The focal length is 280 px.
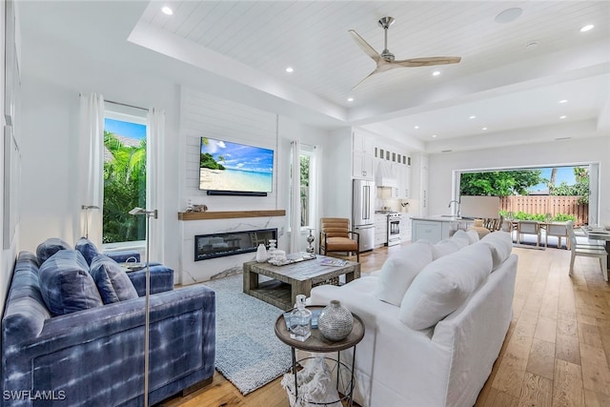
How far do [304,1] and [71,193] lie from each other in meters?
3.21

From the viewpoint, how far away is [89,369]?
54.2 inches

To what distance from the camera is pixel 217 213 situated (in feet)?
14.2

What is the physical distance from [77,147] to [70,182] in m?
0.41

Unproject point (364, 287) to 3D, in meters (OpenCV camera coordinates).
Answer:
(0.43, 0.61, 2.04)

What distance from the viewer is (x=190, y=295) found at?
1777 millimetres

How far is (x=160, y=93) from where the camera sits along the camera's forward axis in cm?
384

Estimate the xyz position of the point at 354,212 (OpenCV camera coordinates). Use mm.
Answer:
(1092, 191, 6258)

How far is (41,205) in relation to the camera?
299 centimetres

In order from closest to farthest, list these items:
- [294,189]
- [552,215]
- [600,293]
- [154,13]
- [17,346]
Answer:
[17,346]
[154,13]
[600,293]
[294,189]
[552,215]

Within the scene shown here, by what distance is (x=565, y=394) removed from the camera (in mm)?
1816

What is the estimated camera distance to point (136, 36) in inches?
116

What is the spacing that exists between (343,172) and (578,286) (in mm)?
4231

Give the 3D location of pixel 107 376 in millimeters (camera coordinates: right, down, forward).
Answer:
(-1006, 878, 1432)

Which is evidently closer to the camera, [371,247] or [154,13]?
[154,13]

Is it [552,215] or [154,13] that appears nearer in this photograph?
[154,13]

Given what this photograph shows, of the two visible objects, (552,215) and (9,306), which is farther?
(552,215)

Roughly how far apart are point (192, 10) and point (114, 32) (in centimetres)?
78

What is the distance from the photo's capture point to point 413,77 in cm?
422

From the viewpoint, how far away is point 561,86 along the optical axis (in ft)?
14.6

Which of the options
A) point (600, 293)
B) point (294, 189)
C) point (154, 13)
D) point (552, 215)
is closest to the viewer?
point (154, 13)

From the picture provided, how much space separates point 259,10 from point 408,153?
23.4 feet

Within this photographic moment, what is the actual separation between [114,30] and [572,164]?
946 centimetres
